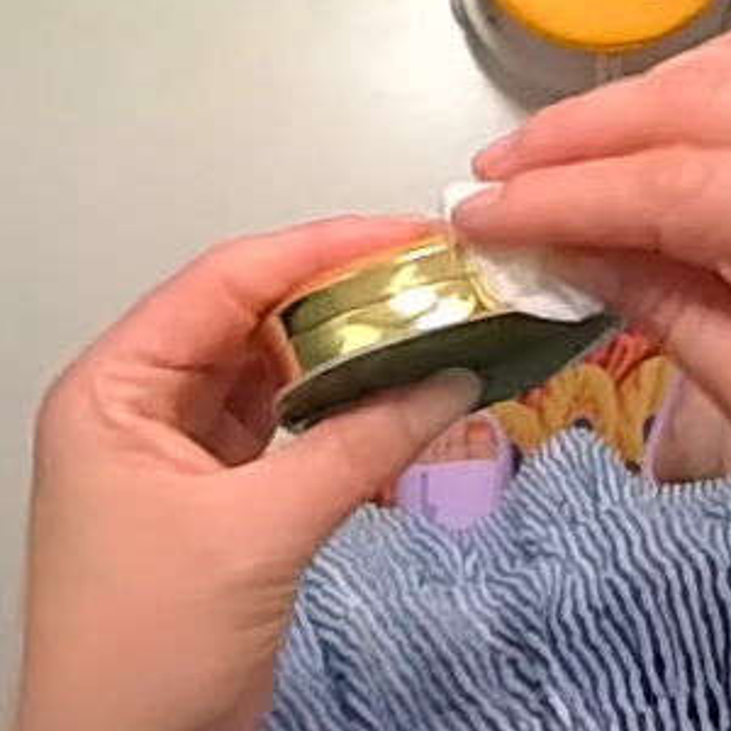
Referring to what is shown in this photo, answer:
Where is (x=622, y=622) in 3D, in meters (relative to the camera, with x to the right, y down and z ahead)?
(0.084, 0.084, 0.455)

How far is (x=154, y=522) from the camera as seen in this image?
11.14 inches

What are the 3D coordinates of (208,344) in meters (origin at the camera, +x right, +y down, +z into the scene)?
(-0.034, -0.005, 0.297)

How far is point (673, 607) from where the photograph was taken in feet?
1.49

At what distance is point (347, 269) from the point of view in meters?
0.29

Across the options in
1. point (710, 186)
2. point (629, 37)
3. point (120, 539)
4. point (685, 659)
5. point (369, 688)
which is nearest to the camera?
point (710, 186)

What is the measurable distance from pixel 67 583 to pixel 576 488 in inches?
13.96

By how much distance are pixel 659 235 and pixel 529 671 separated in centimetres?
23.9

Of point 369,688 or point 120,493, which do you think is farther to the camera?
point 369,688

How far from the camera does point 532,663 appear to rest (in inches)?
18.05

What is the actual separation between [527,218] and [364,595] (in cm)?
32.6

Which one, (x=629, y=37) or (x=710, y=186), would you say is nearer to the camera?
(x=710, y=186)

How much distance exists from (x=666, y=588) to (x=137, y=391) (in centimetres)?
23.8

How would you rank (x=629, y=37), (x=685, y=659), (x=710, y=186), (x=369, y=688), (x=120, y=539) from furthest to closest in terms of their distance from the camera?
(x=629, y=37) > (x=369, y=688) > (x=685, y=659) > (x=120, y=539) > (x=710, y=186)

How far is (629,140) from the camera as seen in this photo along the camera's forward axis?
263 mm

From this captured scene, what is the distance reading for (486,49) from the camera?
133.6 cm

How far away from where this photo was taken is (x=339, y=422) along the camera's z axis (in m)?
0.29

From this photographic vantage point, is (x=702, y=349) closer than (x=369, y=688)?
Yes

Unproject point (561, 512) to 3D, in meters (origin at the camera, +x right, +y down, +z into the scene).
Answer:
(0.084, 0.062, 0.588)

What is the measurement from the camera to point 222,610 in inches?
10.99

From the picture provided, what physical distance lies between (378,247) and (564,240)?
0.152 feet

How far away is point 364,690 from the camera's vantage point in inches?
19.54
